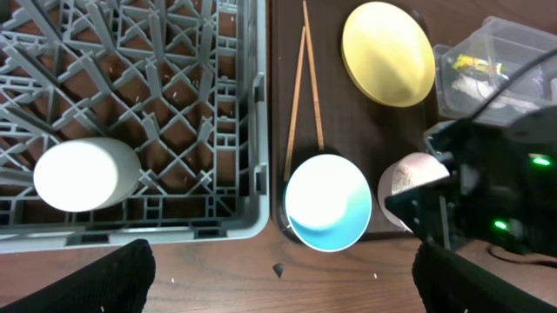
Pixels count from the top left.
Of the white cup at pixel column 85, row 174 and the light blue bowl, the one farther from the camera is the light blue bowl.
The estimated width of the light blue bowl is 11.3 cm.
